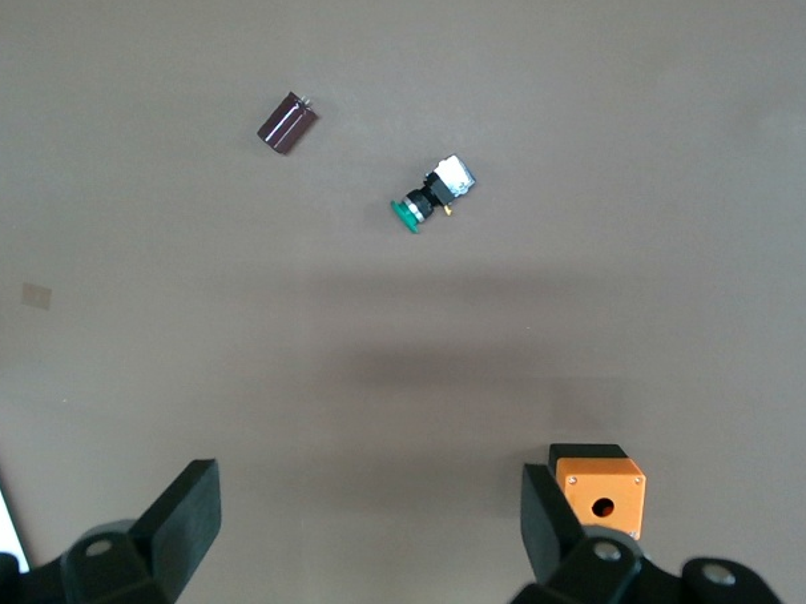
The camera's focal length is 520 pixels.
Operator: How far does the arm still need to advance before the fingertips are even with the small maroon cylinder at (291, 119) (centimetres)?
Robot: 33.2 centimetres more.
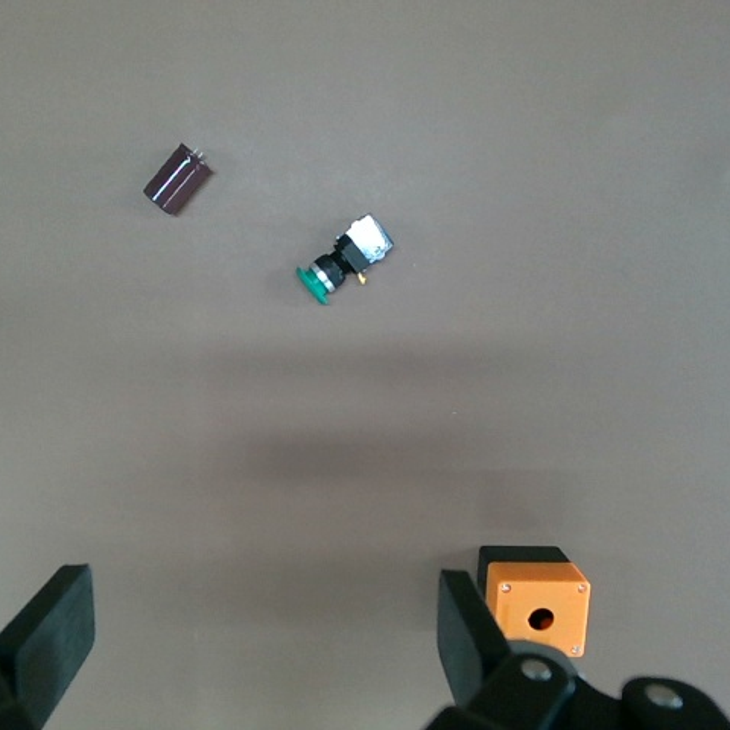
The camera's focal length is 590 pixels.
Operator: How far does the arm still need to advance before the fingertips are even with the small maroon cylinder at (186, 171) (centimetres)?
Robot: 33.1 centimetres more.
